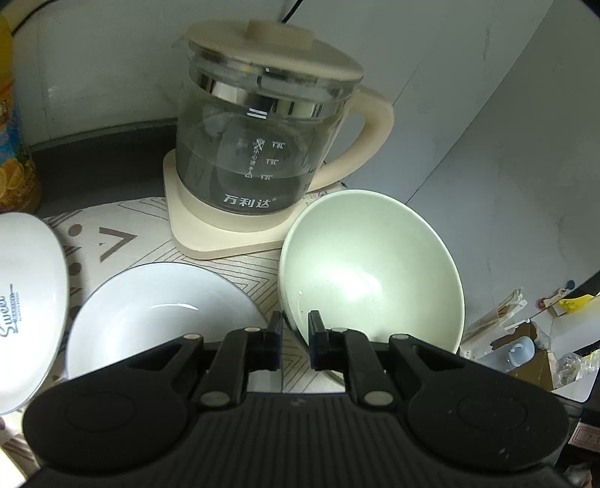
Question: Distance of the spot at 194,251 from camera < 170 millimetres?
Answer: Nope.

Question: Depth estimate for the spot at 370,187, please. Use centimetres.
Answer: The depth is 72.1 centimetres.

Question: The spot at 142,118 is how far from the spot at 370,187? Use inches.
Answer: About 23.1 inches, straight-line.

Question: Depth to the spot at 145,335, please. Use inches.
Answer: It's 7.9 inches away.

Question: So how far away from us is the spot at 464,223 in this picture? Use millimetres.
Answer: The camera is 756 millimetres from the spot at 464,223.

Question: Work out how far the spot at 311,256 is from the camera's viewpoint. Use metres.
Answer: Around 0.220 metres.

